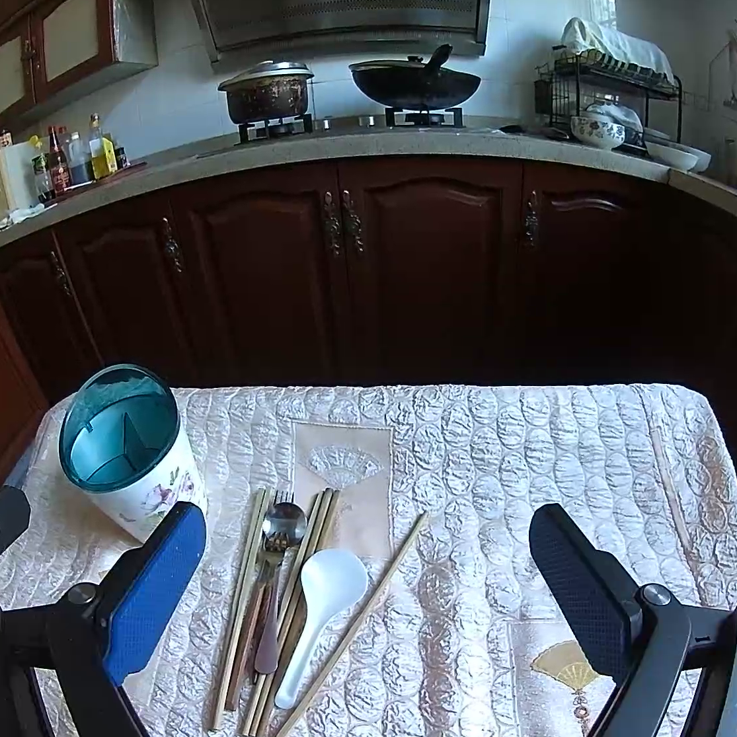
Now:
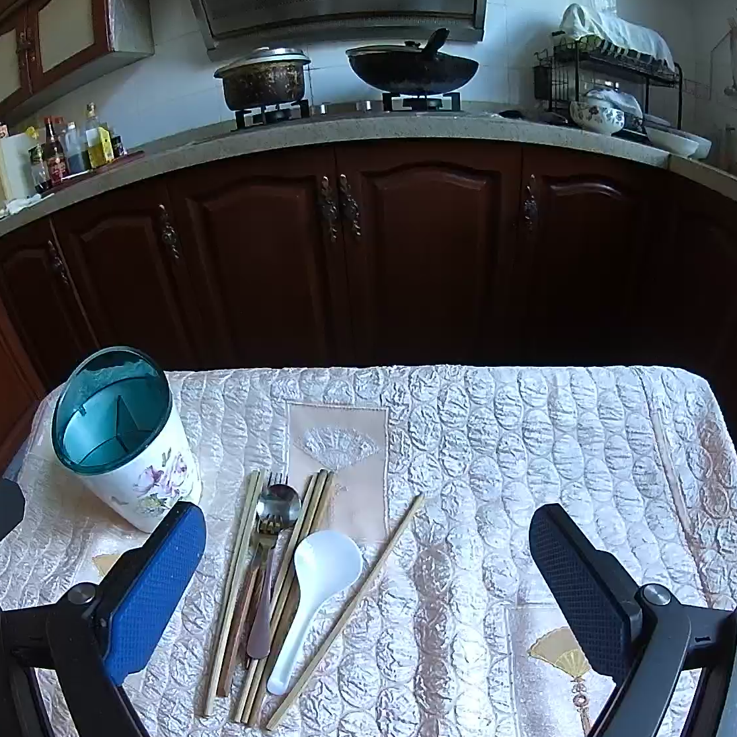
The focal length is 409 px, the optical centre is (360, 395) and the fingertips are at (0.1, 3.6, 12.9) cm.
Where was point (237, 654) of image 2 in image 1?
[245, 669]
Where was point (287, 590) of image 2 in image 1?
[294, 607]
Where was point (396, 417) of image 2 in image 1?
[401, 436]
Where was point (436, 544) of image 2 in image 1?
[440, 561]
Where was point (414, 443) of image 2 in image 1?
[418, 462]
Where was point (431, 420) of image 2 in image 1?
[435, 440]
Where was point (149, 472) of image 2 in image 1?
[157, 490]
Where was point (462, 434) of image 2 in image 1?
[465, 453]
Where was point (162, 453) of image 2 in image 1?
[170, 472]
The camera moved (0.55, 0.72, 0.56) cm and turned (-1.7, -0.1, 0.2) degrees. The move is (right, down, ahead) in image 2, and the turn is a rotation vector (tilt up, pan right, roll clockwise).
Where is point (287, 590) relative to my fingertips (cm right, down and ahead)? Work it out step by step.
Same point in image 1: (294, 607)
Lens distortion: too large to triangulate
Depth by eye ≈ 29.7 cm
Right of the camera ≈ -5.8 cm
Down from the camera ≈ 15.6 cm
From the fingertips = (right, down, depth) - fingertips = (-5.8, 15.6, 29.7) - (0.1, 3.6, 12.9) = (-5.9, 12.0, 16.8) cm
Between the fingers? no
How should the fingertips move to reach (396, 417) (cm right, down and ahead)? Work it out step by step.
Same point in image 1: (401, 436)
Lens distortion: small
Corrected for the turn = (401, 436) rotated by (1.7, 0.1, -0.2) degrees = (402, 424)
Disparity in y = 424 - 417 = 7 px, too small to triangulate
Depth by eye ≈ 39.2 cm
Right of the camera = (x - centre x) × depth / focal length = (396 - 360) × 39.2 / 409 = 3.5 cm
Down from the camera = (y - centre y) × depth / focal length = (417 - 395) × 39.2 / 409 = 2.1 cm
From the fingertips = (right, down, depth) - fingertips = (3.5, 2.1, 39.2) - (0.1, 3.6, 12.9) = (3.4, -1.5, 26.3) cm
Between the fingers? no
